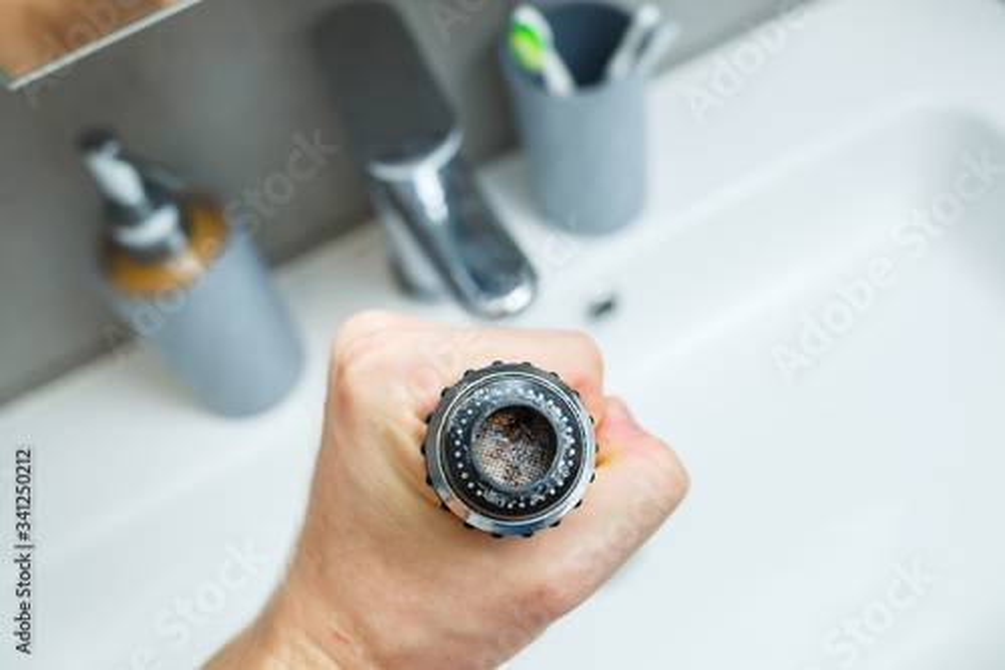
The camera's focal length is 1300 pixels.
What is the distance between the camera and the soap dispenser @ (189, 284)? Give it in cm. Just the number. 61
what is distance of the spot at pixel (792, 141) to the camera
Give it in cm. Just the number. 75
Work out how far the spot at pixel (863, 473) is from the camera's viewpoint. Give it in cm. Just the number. 72
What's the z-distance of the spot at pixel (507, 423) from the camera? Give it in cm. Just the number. 46
